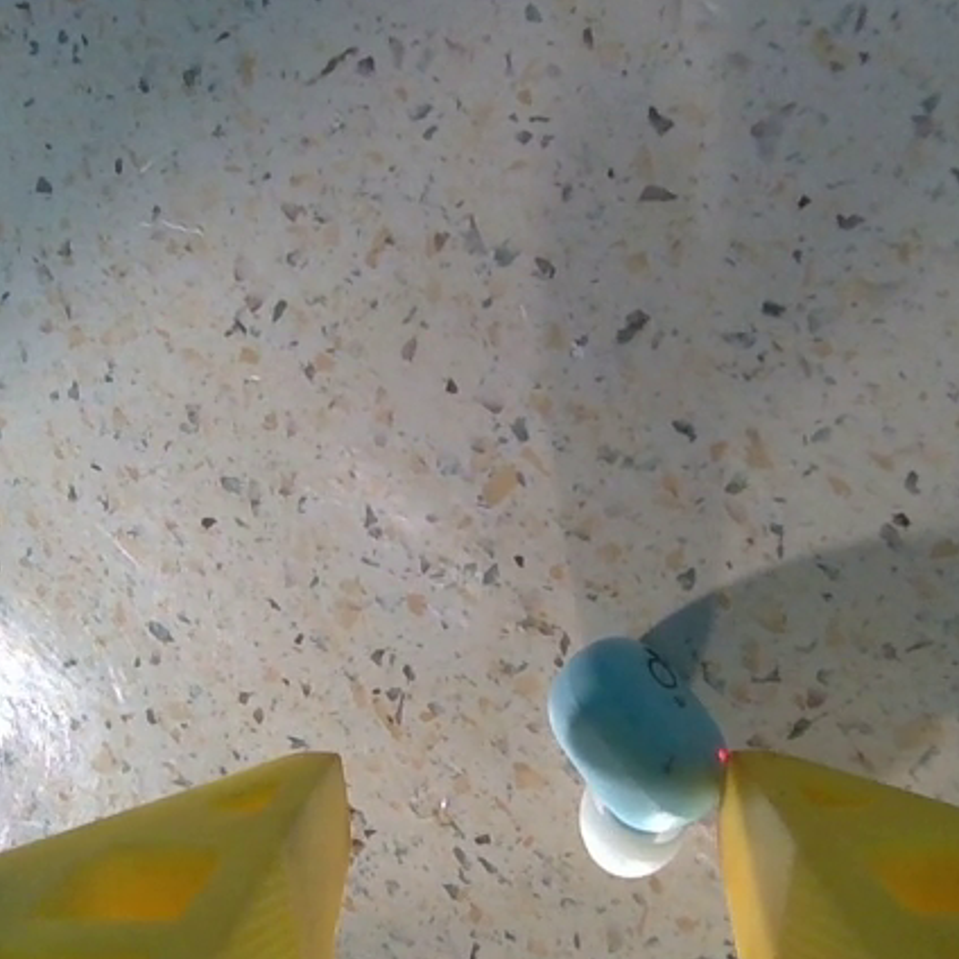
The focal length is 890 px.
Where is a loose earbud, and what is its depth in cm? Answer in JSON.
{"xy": [638, 736], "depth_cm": 9.5}
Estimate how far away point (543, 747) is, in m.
0.11
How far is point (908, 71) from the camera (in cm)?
8.5
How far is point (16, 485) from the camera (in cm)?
13.5
